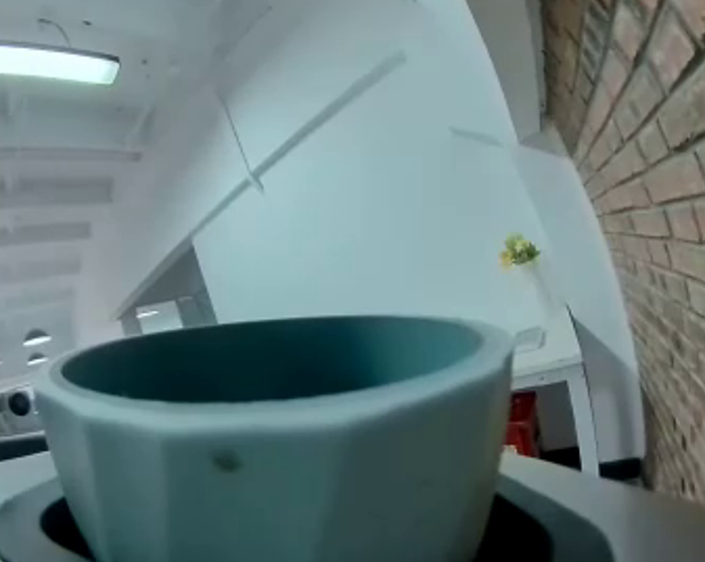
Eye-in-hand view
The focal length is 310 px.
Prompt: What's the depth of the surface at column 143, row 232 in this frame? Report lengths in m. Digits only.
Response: 2.71

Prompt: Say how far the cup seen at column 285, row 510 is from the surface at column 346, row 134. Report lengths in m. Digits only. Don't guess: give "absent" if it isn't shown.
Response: 1.55

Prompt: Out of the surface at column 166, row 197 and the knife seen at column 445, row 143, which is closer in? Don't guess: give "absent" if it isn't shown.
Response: absent

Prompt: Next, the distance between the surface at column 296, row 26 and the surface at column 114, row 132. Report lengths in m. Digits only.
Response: 1.86

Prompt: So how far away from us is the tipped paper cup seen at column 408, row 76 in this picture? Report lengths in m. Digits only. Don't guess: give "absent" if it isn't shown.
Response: absent

